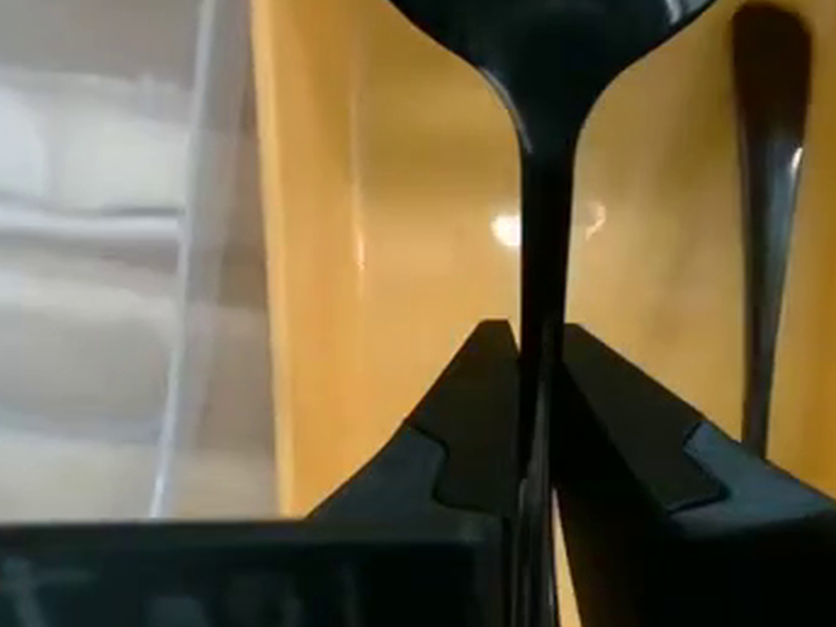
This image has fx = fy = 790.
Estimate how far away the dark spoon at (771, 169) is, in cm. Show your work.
Real size: about 9.6 cm
Opposite edges: (771, 6), (771, 394)
Apparent size = 394 - 6 = 388 px
Depth = focal length * real size / apparent size = 790 * 9.6 / 388 = 19.5 cm
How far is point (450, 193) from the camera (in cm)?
19.0
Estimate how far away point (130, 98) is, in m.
0.183
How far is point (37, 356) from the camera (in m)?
0.196
